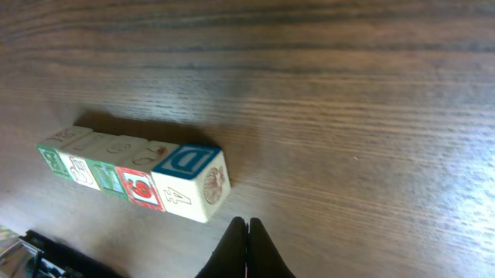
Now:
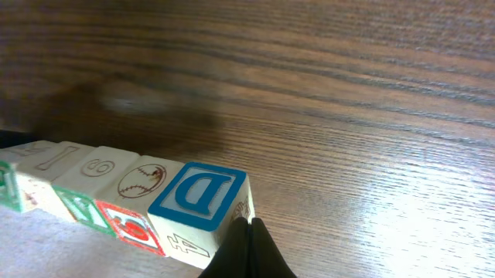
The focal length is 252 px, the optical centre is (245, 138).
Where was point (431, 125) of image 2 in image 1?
[257, 58]
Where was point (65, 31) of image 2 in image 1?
[12, 33]
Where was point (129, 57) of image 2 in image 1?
[48, 45]
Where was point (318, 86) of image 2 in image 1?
[157, 39]
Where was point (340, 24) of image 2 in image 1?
out of view
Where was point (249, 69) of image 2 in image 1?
[111, 36]
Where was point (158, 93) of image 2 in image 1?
[74, 69]
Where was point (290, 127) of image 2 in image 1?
[156, 81]
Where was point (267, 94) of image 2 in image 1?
[130, 55]
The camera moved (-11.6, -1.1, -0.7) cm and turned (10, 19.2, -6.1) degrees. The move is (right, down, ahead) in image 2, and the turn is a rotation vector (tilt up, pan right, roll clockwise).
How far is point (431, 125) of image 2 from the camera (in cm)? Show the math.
Match in image 1: (257, 58)
Lens distortion: small
Corrected for the turn = (257, 58) rotated by (-10, -19.2, 6.1) degrees = (178, 100)
Parallax in x = 178 - 431 = -253 px
Pixels from centre = 178 - 245 = -67 px
Depth = (focal length * move right - pixels from centre * move ahead) / parallax = (252 * (-11.6) - (-67) * (-0.7)) / (-253) = (-2923.2 - 46.9) / (-253) = -2970.1 / (-253) = 11.7 cm
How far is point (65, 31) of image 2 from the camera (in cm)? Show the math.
Match in image 1: (12, 33)
Lens distortion: small
Corrected for the turn = (12, 33) rotated by (-10, -19.2, 6.1) degrees = (-169, 5)
Parallax in x = -169 - 65 = -234 px
Pixels from centre = -169 - 245 = -414 px
Depth = (focal length * move right - pixels from centre * move ahead) / parallax = (252 * (-11.6) - (-414) * (-0.7)) / (-234) = (-2923.2 - 289.8) / (-234) = -3213 / (-234) = 13.7 cm
